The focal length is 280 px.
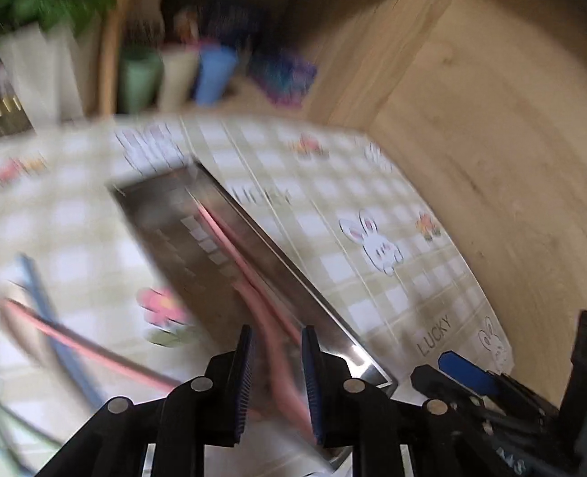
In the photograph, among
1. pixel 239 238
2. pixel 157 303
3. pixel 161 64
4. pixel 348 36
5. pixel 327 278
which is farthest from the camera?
pixel 348 36

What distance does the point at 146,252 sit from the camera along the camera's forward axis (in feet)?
0.606

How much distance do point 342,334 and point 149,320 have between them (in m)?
0.155

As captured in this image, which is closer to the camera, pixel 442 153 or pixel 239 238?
pixel 239 238

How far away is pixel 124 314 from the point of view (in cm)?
18.2

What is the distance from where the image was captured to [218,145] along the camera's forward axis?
0.359 metres

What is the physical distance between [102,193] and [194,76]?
279 millimetres

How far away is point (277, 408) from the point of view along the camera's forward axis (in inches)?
7.10

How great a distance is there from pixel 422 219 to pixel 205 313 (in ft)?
1.363

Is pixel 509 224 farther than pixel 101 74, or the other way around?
pixel 509 224

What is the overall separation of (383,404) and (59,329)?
0.726 feet

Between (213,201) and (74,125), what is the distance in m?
0.265

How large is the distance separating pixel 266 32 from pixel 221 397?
754mm

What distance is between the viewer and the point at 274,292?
9.77 inches

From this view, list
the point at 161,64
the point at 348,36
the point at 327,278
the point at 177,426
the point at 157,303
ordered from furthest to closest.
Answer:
the point at 348,36
the point at 161,64
the point at 327,278
the point at 157,303
the point at 177,426

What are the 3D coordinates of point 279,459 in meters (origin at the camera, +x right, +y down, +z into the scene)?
(-0.008, 0.164, 0.160)

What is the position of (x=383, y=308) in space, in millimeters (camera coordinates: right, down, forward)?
(103, 78, 296)

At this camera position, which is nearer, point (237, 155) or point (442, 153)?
point (237, 155)

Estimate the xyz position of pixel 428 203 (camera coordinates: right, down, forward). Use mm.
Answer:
(278, -77, 522)

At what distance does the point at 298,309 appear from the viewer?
0.234 metres

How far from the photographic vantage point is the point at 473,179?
0.432 meters

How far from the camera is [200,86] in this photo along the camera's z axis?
0.424 metres

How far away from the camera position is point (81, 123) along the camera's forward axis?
28.7cm
